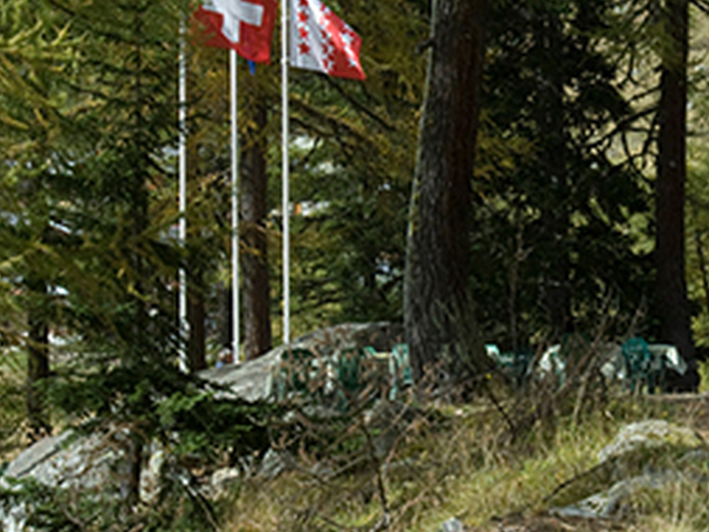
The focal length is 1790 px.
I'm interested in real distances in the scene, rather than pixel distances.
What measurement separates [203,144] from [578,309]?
731 cm

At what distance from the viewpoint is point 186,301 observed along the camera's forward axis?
1649 cm

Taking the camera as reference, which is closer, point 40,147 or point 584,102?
point 40,147

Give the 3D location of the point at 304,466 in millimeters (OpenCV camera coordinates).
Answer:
(-364, 1480, 13463)

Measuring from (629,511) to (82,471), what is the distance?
4627mm

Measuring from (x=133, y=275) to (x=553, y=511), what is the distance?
9.96 ft

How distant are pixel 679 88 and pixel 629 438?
57.4ft

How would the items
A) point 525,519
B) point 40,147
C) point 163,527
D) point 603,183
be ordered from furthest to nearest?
point 603,183 > point 40,147 > point 163,527 > point 525,519

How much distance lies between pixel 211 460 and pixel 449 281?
338cm

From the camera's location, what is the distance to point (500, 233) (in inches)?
1117

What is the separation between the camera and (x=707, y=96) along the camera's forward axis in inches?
1611

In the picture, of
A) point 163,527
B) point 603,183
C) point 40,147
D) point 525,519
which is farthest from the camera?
point 603,183

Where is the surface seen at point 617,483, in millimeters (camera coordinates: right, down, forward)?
(1605, 1325, 10898)

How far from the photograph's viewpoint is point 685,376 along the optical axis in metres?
27.0

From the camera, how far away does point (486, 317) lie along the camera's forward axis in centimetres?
2859

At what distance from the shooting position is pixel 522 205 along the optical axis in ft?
92.7

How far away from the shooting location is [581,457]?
11918 millimetres

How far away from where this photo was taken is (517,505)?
1085 centimetres

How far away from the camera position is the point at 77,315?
10.6 metres

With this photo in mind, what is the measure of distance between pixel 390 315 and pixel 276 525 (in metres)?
21.0

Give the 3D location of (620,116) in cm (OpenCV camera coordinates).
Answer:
(445, -251, 2973)

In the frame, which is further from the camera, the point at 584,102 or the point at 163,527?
the point at 584,102
